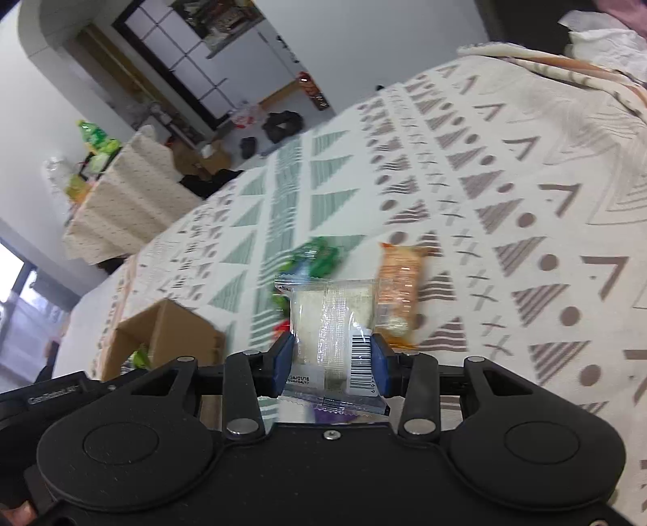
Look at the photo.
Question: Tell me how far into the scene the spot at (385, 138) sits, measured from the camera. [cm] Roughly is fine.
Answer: 38 centimetres.

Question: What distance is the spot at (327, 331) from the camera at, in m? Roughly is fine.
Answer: 0.13 metres.

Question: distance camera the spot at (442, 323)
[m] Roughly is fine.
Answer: 0.22 metres.

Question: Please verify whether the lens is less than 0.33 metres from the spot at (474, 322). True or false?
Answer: True.

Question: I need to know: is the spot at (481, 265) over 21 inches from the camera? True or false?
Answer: False.

